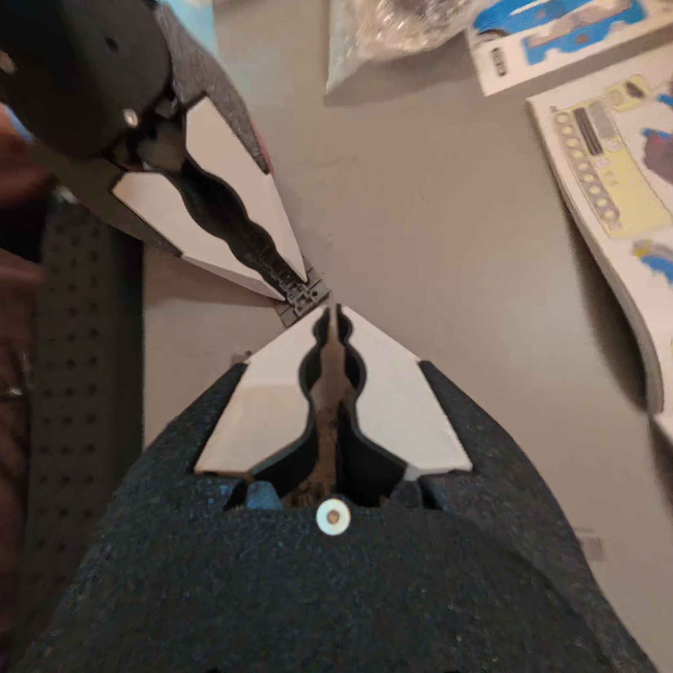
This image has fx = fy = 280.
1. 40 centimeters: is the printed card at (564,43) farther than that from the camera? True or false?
false
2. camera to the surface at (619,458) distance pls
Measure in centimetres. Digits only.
13.2
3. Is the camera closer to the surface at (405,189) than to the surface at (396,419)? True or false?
false
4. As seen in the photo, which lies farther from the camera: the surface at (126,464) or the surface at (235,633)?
surface at (126,464)
